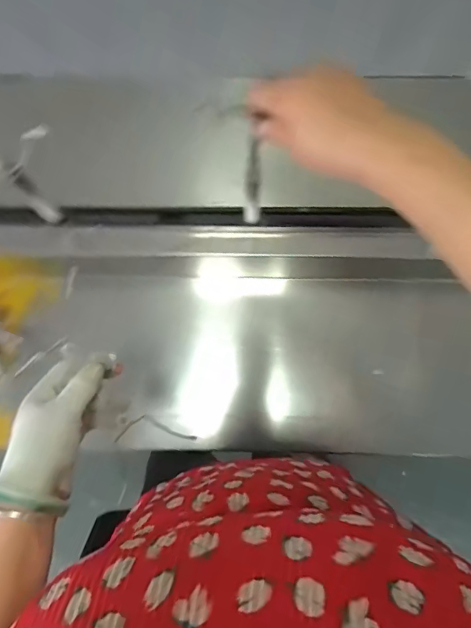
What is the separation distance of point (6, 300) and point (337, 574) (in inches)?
23.09

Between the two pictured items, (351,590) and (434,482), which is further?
(434,482)

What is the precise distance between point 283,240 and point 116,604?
1.699ft

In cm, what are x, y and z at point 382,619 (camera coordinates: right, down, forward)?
(6.6, 13.7, 21.1)

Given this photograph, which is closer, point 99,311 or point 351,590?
point 351,590

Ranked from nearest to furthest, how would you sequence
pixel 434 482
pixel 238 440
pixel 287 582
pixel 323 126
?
pixel 287 582 → pixel 323 126 → pixel 434 482 → pixel 238 440

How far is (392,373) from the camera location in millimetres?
872

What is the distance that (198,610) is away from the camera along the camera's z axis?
0.233 metres

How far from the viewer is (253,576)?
0.244 metres

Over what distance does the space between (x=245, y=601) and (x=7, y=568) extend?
0.787 ft

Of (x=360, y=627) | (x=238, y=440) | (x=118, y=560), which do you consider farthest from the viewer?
(x=238, y=440)

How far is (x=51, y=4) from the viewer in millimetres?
629

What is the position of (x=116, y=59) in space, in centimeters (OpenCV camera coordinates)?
(-18.4, -39.5, 73.0)

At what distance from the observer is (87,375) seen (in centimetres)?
43.5

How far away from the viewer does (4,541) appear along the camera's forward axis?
37.1cm

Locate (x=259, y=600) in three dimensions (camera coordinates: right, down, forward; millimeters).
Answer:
(12, 141, 232)

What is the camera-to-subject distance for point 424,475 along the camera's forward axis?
0.753 meters

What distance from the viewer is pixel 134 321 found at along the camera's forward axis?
87.5 cm

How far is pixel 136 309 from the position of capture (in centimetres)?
86.6

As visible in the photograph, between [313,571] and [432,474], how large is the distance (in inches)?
23.17

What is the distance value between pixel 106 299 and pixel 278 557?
2.114 feet

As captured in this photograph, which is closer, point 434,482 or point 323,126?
point 323,126

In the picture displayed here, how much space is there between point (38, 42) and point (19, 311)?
36.8cm
